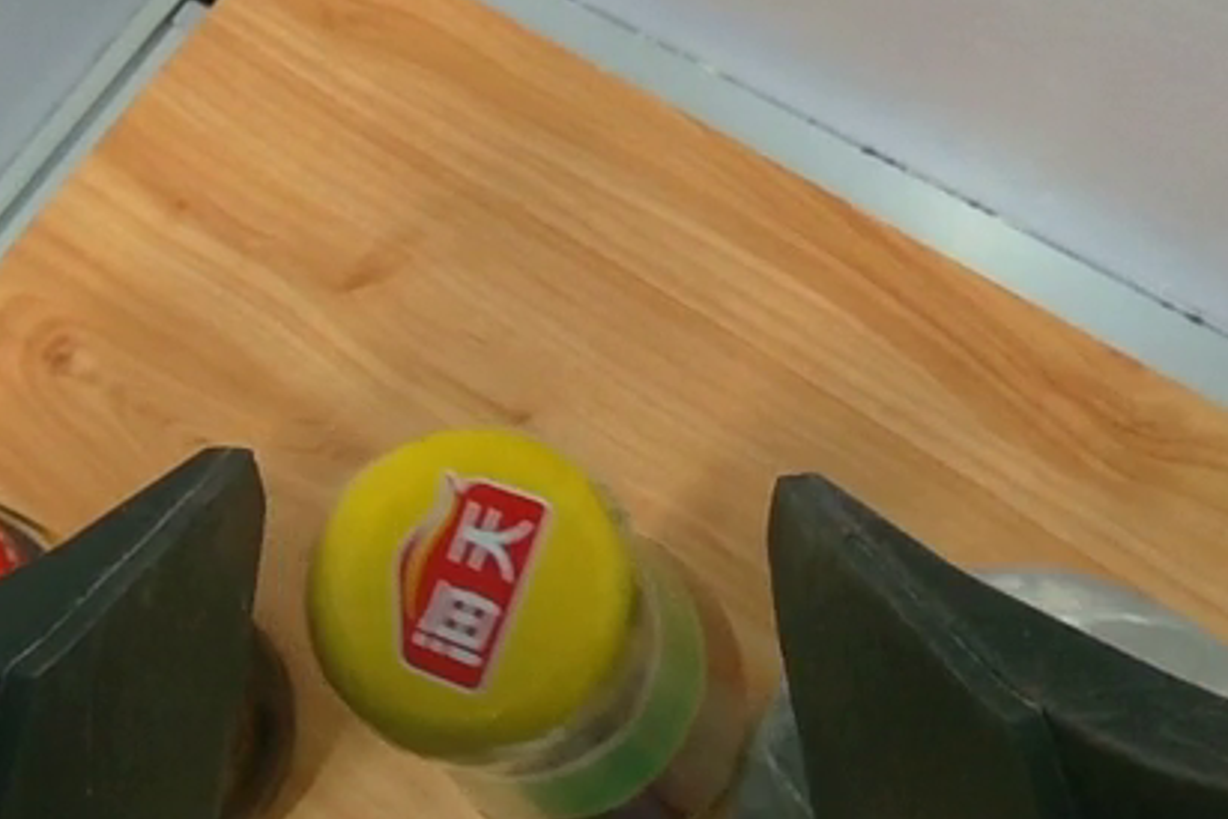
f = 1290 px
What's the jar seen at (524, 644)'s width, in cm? 2.9 cm.
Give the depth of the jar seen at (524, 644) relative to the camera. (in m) 0.119 m.
